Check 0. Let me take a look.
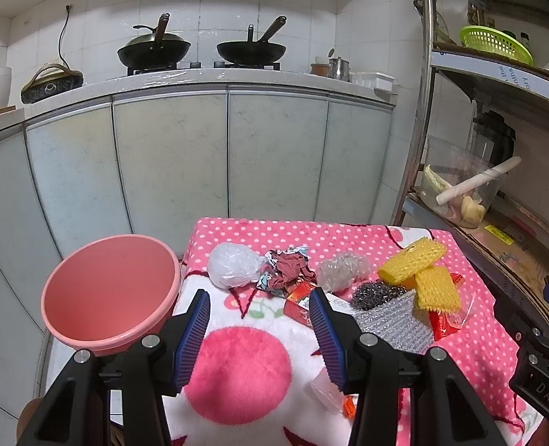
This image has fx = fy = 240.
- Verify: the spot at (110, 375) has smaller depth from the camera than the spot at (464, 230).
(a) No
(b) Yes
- b
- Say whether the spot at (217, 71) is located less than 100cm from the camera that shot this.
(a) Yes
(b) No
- a
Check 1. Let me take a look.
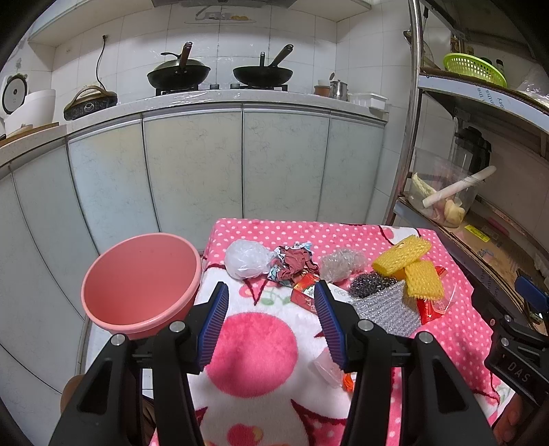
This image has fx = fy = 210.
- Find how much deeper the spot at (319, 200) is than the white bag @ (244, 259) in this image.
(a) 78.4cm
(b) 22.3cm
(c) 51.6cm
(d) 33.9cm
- a
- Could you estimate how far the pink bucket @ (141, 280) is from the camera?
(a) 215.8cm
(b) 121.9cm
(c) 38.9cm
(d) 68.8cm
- c
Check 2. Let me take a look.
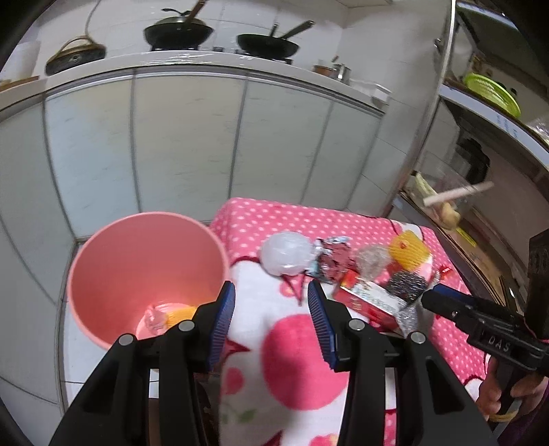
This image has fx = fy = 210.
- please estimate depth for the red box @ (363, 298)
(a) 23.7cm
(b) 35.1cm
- a
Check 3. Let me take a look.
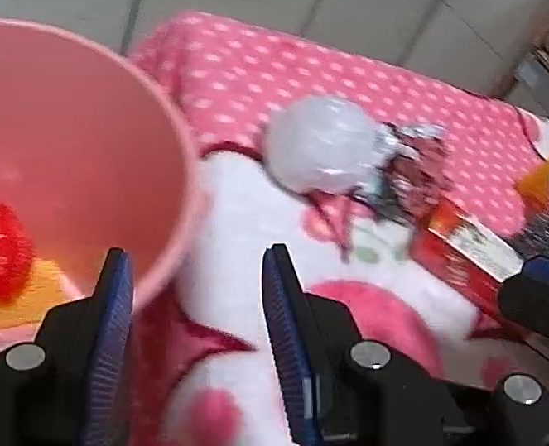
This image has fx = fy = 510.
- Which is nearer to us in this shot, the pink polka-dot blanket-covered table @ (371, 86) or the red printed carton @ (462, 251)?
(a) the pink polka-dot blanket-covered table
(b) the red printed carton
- b
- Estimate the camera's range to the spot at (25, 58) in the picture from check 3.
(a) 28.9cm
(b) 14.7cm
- a
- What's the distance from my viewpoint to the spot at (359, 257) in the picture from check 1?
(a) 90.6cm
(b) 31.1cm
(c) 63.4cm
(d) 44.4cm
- b
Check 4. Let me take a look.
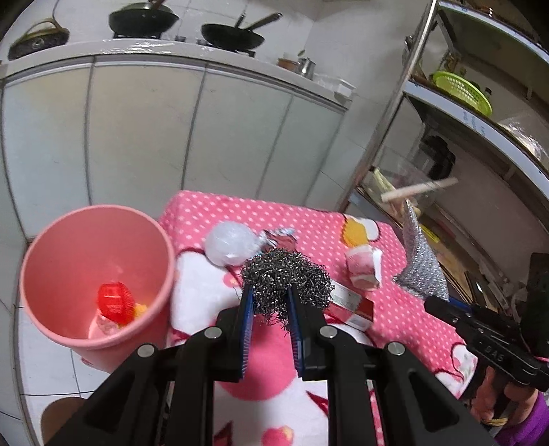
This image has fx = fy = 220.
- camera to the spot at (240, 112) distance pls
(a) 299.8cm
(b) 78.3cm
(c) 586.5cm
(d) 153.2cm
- b
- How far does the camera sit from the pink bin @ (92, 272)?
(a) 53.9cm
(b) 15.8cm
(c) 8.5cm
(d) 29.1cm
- d
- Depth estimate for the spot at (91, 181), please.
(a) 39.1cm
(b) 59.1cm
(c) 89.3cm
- b
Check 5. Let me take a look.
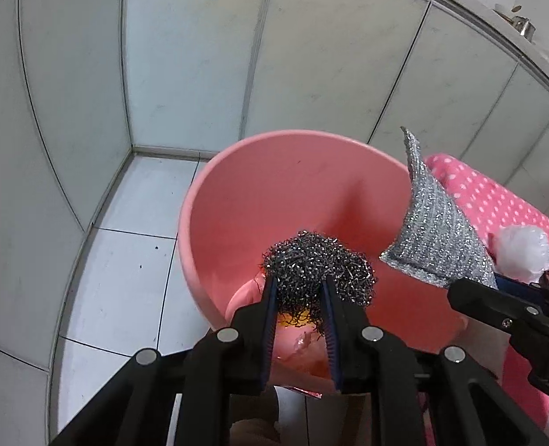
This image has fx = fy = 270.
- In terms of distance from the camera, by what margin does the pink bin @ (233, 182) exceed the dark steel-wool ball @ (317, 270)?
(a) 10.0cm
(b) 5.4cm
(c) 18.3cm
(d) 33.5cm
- a
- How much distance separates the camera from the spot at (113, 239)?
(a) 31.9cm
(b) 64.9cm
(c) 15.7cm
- b
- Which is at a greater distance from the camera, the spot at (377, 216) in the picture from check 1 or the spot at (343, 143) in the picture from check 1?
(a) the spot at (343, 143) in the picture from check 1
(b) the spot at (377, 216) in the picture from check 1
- b
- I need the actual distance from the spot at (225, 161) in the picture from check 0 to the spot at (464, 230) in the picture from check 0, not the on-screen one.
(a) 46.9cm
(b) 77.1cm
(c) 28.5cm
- b
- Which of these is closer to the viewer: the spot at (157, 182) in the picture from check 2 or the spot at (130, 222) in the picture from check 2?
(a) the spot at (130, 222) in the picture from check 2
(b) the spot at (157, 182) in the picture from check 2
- a
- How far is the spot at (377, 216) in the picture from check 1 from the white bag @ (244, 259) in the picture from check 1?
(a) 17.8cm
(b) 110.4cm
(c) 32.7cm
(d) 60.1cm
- b
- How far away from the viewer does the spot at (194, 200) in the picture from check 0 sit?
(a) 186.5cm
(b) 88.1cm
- b
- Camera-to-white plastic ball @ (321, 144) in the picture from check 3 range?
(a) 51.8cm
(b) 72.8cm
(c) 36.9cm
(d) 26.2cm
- d
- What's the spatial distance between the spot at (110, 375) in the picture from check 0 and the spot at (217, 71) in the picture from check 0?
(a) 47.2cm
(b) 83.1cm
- b
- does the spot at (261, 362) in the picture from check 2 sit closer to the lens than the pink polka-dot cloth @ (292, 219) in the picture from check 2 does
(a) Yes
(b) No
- a
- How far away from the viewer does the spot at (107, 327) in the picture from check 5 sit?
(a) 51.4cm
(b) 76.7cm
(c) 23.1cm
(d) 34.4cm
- a
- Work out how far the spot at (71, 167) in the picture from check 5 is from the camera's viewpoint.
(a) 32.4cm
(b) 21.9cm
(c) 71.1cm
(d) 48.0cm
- d
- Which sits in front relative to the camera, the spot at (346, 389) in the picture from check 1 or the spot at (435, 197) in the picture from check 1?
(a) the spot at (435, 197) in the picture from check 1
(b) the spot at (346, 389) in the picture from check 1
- b
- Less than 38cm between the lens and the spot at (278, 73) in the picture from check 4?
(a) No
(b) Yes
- a
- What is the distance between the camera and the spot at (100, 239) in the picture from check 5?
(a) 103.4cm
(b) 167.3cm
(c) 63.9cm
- c
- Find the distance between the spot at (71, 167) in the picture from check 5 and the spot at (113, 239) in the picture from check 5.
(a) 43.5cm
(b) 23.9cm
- b
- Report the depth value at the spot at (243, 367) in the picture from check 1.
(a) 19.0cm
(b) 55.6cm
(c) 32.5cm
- a
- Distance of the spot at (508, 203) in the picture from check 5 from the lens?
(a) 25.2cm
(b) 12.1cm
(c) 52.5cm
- a
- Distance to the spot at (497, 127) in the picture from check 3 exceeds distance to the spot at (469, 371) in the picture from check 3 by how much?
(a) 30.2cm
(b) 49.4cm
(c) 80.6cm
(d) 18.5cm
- d
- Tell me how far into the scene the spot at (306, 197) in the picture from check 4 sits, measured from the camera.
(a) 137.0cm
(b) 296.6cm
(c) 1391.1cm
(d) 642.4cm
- a
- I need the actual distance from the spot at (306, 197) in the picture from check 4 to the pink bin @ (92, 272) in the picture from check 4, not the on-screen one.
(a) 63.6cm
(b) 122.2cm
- b
